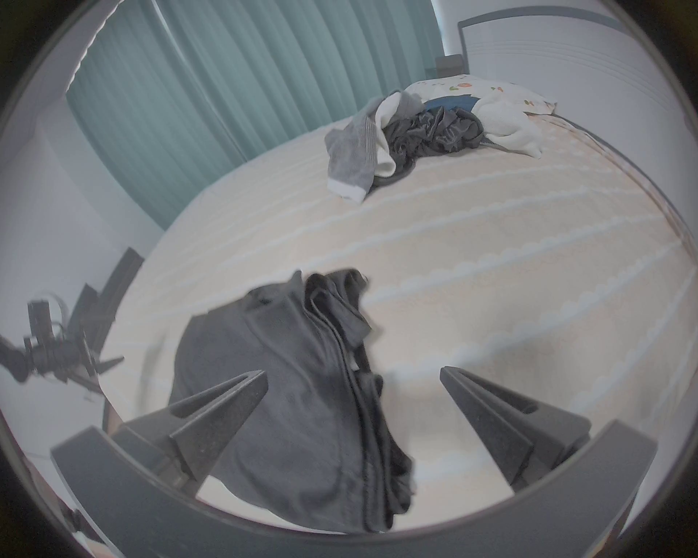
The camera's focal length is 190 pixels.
The distance between the lens and the spot at <388, 148> is 27.4 cm.
The distance between the lens and the spot at <289, 448> is 11.8 cm.
The distance between the lens and the spot at <468, 436> is 9.6 cm.
